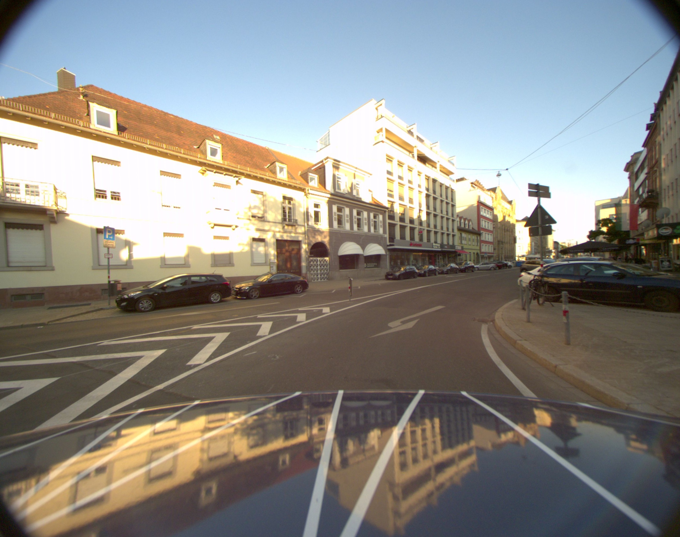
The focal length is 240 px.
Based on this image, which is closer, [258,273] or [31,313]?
[31,313]

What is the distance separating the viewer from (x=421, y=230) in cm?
3509

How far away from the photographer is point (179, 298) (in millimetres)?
10534

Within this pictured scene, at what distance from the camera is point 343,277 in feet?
79.5

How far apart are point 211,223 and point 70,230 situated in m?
6.06

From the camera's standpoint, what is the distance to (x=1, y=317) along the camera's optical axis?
9.04 metres

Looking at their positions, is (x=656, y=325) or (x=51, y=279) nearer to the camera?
(x=656, y=325)

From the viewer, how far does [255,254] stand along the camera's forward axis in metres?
17.9

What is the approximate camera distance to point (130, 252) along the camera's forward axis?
12.9m

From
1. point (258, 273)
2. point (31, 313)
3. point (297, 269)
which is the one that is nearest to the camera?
point (31, 313)

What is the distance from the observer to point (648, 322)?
552 centimetres

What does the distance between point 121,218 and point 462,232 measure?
168ft

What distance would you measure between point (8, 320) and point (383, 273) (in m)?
26.8

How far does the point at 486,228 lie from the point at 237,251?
62.1 m

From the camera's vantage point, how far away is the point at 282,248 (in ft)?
64.4

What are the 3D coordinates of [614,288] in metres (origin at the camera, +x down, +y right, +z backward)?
(0.51, 8.02, -7.01)

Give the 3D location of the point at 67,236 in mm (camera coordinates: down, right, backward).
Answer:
(-1652, -12903, -11249)

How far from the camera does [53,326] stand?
319 inches

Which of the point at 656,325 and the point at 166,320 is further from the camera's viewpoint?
the point at 166,320

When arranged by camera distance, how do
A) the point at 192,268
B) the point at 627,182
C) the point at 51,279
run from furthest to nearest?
the point at 627,182 > the point at 192,268 > the point at 51,279

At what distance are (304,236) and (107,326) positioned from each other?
14512mm

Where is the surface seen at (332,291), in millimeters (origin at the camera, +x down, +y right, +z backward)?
(1410, -633, -16793)

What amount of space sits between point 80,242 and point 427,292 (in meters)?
17.9
